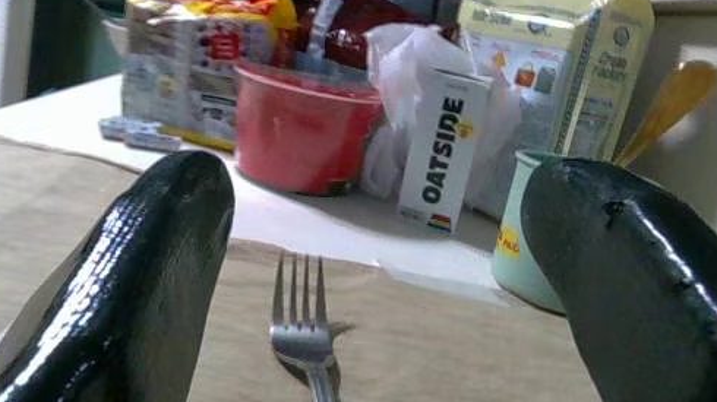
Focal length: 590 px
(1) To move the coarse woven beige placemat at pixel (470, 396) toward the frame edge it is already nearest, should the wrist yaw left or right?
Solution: Left.
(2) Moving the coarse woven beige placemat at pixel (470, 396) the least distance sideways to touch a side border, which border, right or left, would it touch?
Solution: Right.
